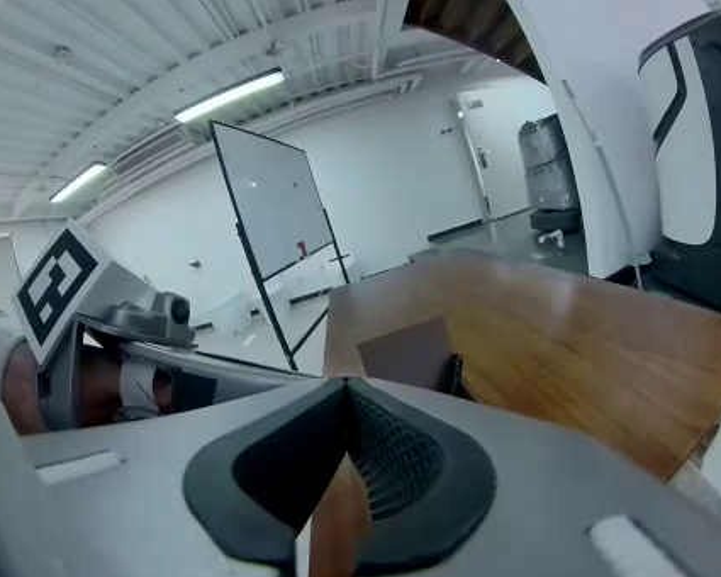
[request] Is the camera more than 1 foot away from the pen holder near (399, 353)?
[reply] No
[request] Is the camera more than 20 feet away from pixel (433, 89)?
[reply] No
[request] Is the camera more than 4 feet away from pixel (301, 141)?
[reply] Yes
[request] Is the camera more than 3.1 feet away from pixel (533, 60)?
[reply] Yes
